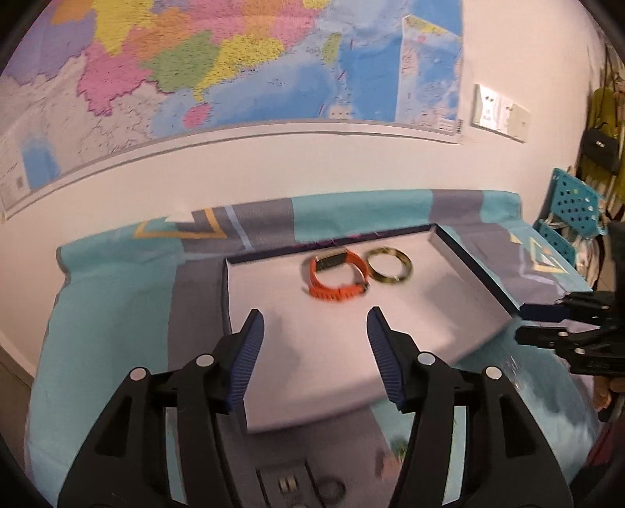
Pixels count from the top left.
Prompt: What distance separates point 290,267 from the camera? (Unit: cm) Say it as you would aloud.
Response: Twenty-eight centimetres.

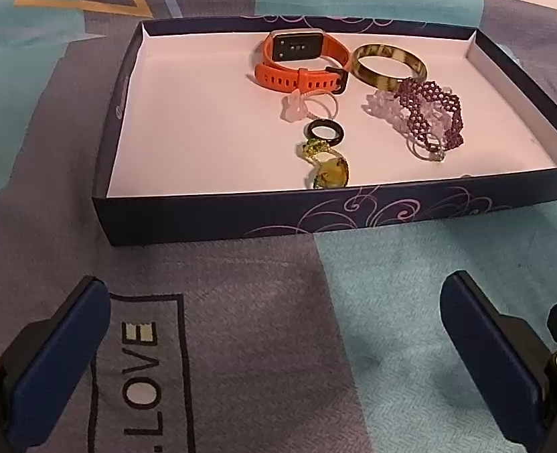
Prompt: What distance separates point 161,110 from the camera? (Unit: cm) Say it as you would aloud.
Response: Twenty-five centimetres.

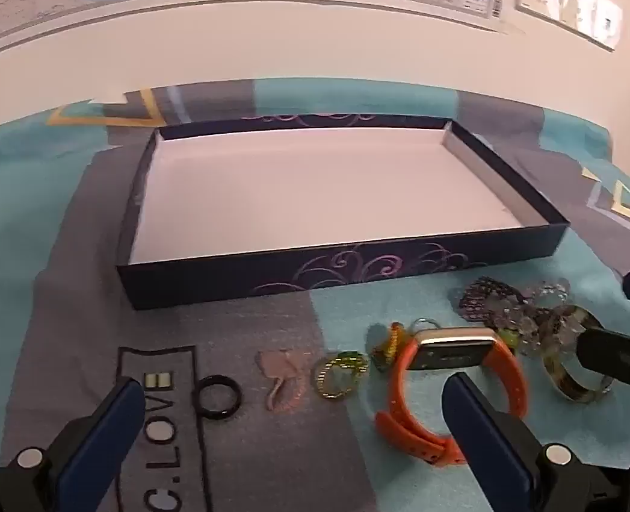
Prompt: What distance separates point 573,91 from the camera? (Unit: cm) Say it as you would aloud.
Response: Forty-five centimetres.

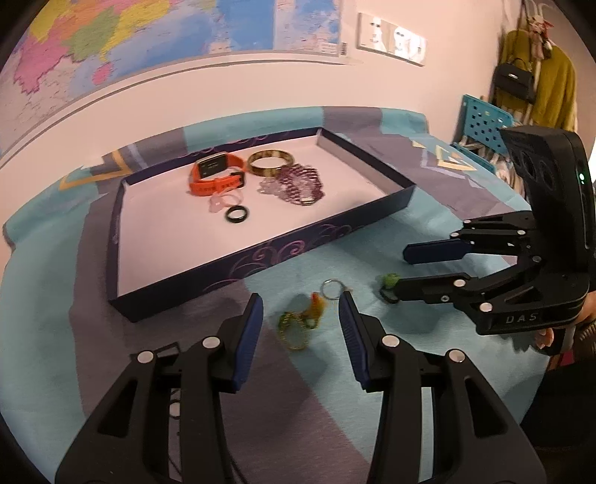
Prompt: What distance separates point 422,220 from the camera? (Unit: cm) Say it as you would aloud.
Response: Twenty-three centimetres.

